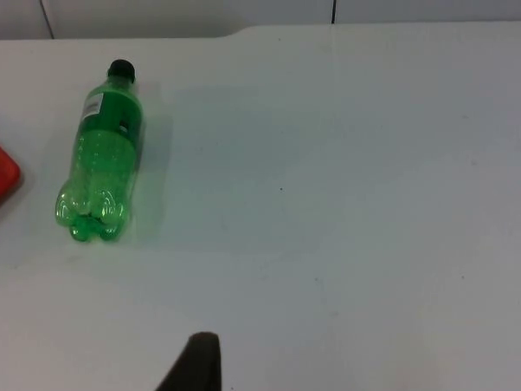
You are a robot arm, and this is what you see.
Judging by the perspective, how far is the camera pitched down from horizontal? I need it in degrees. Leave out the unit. 47
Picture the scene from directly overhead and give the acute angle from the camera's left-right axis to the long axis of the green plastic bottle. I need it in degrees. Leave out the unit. 88
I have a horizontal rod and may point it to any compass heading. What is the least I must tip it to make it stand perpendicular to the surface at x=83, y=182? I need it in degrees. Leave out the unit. 84
